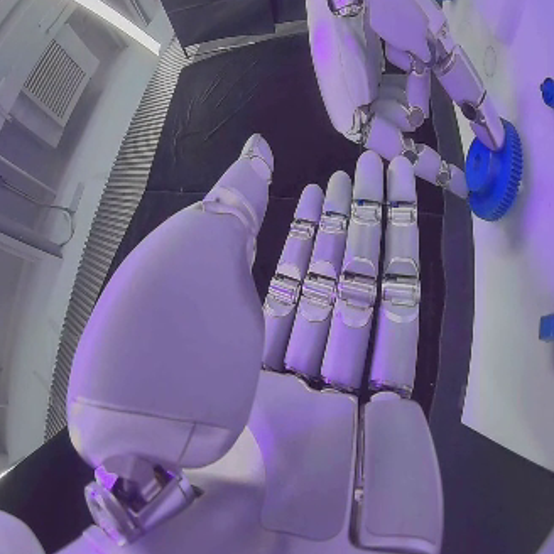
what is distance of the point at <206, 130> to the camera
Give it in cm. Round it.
96 centimetres.
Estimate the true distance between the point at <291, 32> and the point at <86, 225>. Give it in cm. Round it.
174 centimetres.
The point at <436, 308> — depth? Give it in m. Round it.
0.57 metres.
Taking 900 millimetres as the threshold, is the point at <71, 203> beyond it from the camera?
Yes.
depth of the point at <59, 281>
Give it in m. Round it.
1.36 metres.
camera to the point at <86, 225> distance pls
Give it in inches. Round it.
52 inches.
